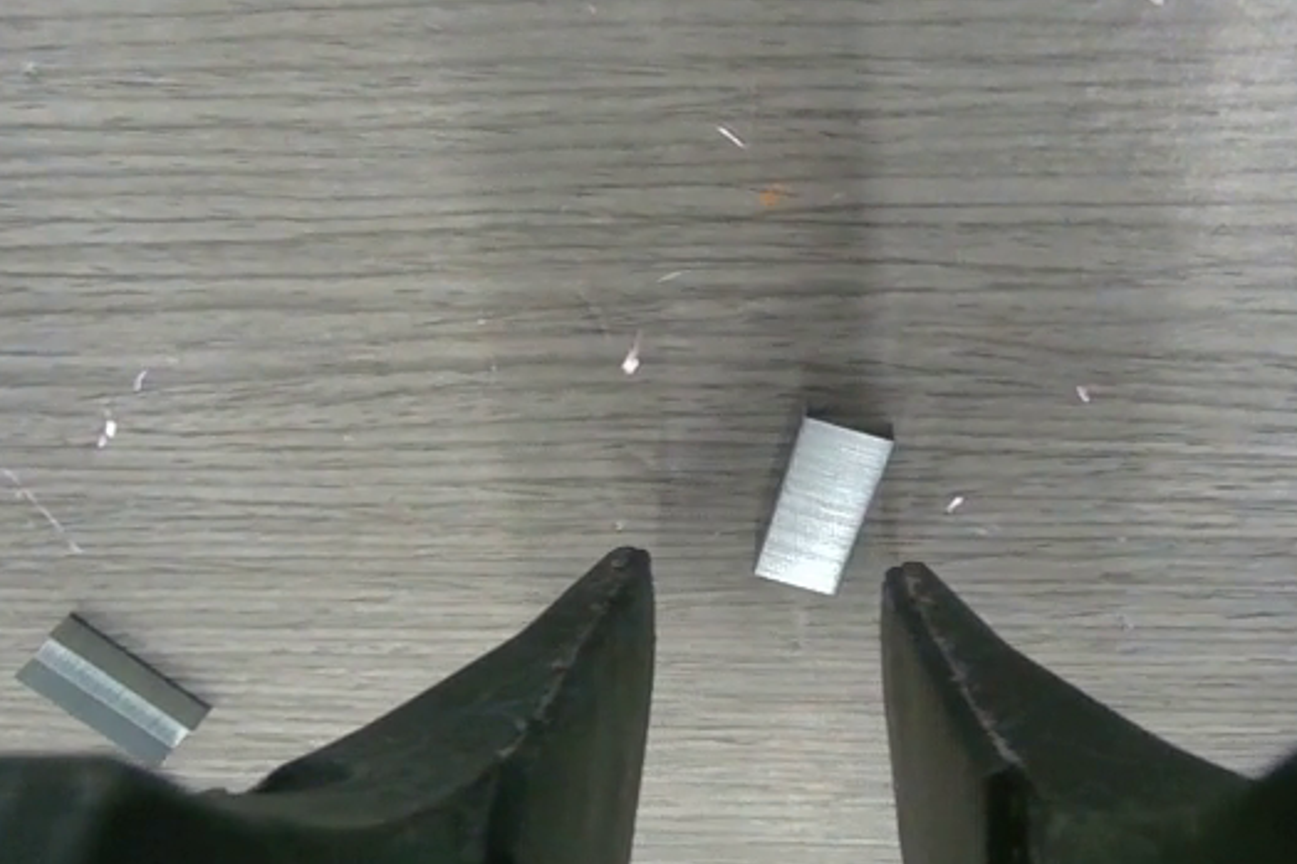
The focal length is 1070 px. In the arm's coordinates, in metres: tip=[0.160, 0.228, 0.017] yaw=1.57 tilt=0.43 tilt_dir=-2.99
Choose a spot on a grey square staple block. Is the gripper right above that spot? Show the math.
Grey square staple block: at (87, 677)
Spot straight below the gripper: (768, 567)
Gap right in the image ≈ -0.110 m
Gap up in the image ≈ -0.024 m
Image right, in the arm's axes = (cos(yaw), sin(yaw)) = (cos(1.57), sin(1.57)) = (0.001, 1.000)
Image up, in the arm's axes = (-sin(yaw), cos(yaw)) = (-1.000, 0.001)
Move = gap right × image right + gap up × image up = -0.110 × (0.001, 1.000) + (-0.024) × (-1.000, 0.001) = (0.024, -0.110) m
Goal = tip + move = (0.160, 0.228) + (0.024, -0.110) = (0.184, 0.118) m
Distance to move = √(0.024² + (-0.110)²) = 0.113 m
Lined up (within 0.02 m)? 0.113 ≥ 0.02, so no
